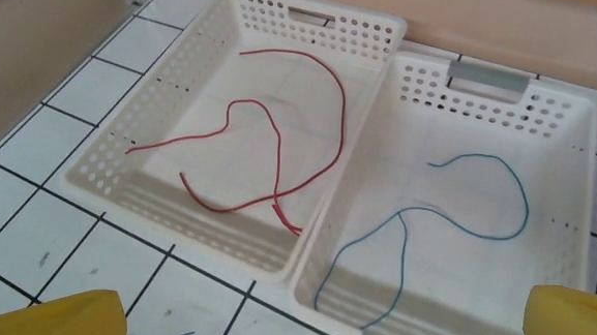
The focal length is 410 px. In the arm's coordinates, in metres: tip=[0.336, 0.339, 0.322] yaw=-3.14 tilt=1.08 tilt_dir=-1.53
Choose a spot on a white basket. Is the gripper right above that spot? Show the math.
White basket: pixel (453, 326)
Where the gripper would land: below the picture
Error right in the picture ≈ 0.096 m
Error up in the picture ≈ 0.063 m
Picture right, in the arm's axes = (cos(yaw), sin(yaw)) = (cos(-3.14), sin(-3.14)) = (-1.000, -0.002)
Picture up, in the arm's axes = (-sin(yaw), cos(yaw)) = (0.002, -1.000)
Move = error right × picture right + error up × picture up = 0.096 × (-1.000, -0.002) + 0.063 × (0.002, -1.000) = (-0.096, -0.063) m
New position = tip + move = (0.336, 0.339) + (-0.096, -0.063) = (0.240, 0.276) m
Distance to move = √((-0.096)² + (-0.063)²) = 0.115 m
Lined up (within 0.02 m)? 0.115 ≥ 0.02, so no
